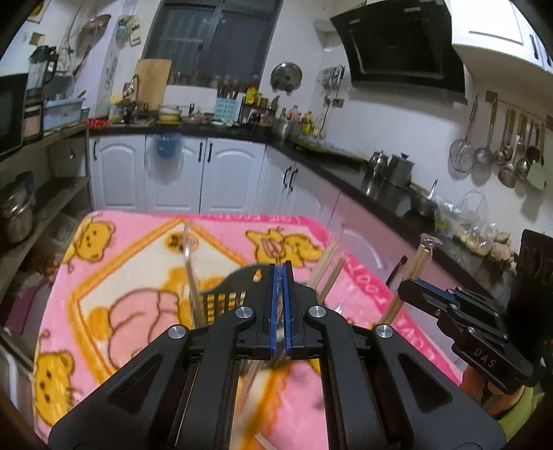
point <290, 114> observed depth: 153.3 centimetres.
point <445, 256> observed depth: 38.2 centimetres.
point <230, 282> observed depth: 25.2 centimetres.
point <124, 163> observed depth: 109.6 centimetres.
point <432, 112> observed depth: 81.5 centimetres.
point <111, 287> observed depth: 31.1 centimetres.
